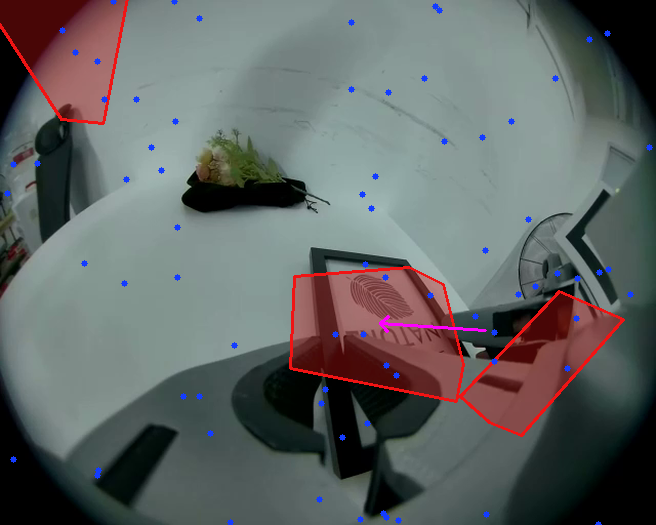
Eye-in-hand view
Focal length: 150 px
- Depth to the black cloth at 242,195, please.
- 27.1 centimeters
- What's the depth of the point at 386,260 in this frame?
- 20.7 centimeters
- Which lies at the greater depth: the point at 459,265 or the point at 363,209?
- The point at 459,265
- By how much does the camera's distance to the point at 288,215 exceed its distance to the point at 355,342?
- 20.5 centimeters
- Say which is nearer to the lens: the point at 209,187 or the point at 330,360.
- The point at 330,360
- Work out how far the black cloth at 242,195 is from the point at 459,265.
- 107.2 centimeters
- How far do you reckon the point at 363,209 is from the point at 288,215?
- 25.3 centimeters
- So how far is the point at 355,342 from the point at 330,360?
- 3.0 centimeters
